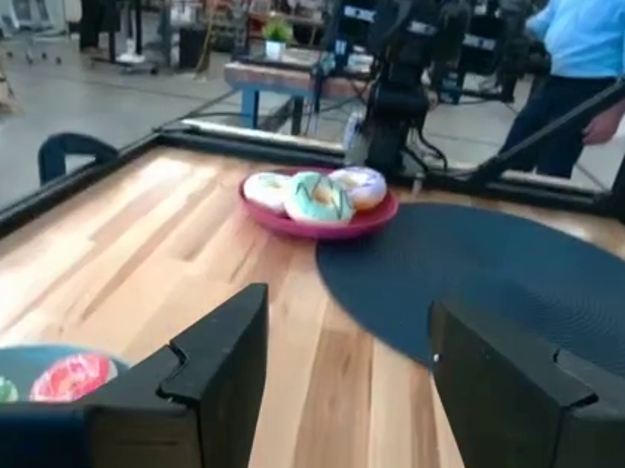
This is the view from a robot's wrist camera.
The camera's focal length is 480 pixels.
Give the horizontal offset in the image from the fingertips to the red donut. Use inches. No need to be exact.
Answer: 6 inches to the left.
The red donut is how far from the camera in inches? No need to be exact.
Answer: Approx. 11 inches.
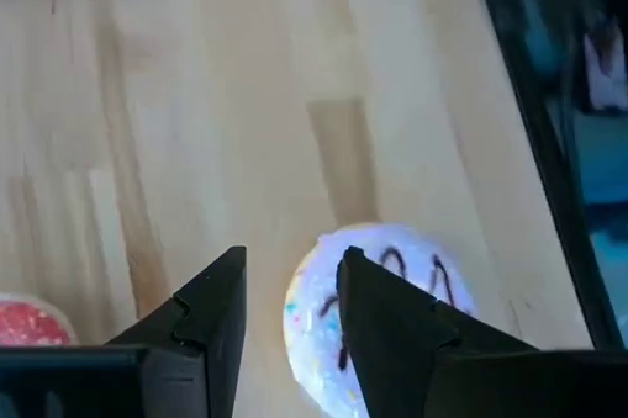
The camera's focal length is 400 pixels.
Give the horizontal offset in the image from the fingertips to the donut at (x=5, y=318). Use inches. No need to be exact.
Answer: 4 inches to the left.
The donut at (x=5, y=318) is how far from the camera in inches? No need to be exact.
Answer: Approx. 5 inches.
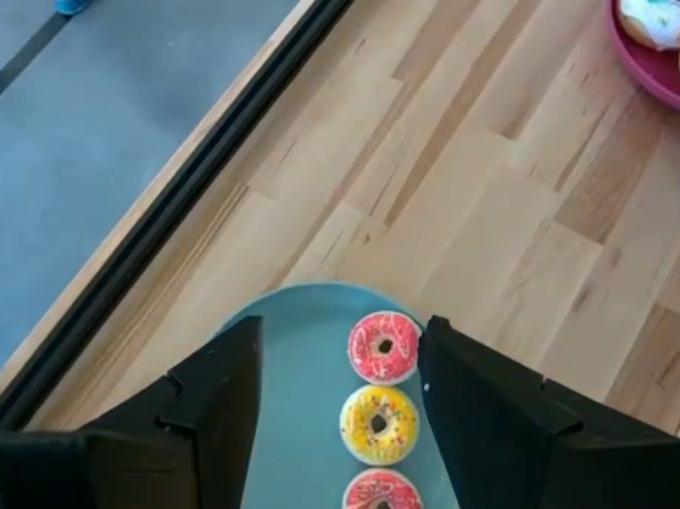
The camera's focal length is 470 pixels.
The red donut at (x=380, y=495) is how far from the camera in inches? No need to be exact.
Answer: Approx. 11 inches.
